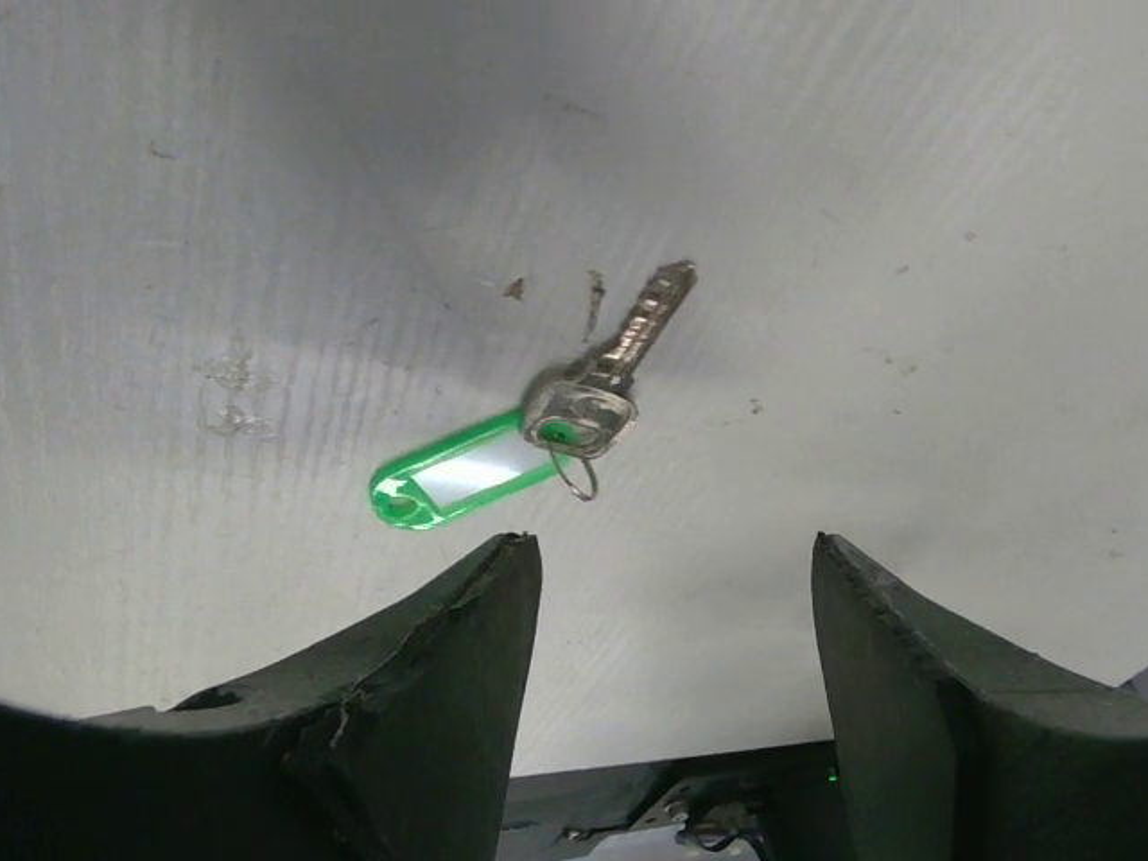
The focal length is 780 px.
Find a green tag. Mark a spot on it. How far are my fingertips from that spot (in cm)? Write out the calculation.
Where the fingertips would meet: at (668, 535), depth ≈ 14.9 cm
Green tag: at (474, 467), depth ≈ 16.3 cm
Ahead = object depth - fingertip depth = 16.3 - 14.9 = 1.4 cm
Right of the fingertips ≈ -4.1 cm
Down from the fingertips ≈ -1.2 cm
Total distance = sqrt(ahead^2 + right^2 + down^2) = sqrt(1.4^2 + (-4.1)^2 + (-1.2)^2) = 4.5 cm
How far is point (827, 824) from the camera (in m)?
0.43
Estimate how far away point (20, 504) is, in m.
0.13
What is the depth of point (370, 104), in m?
0.10
